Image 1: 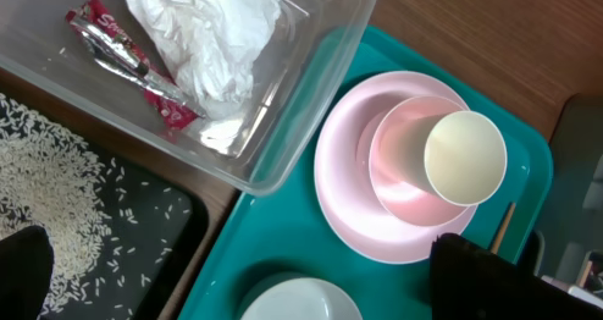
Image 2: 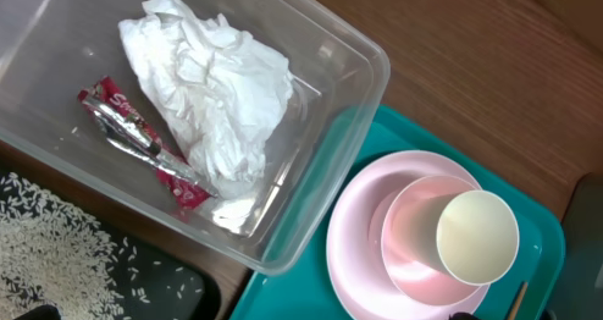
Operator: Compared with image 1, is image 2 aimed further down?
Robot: No
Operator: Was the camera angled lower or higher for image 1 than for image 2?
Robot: Lower
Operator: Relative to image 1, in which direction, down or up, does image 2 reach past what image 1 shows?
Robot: Up
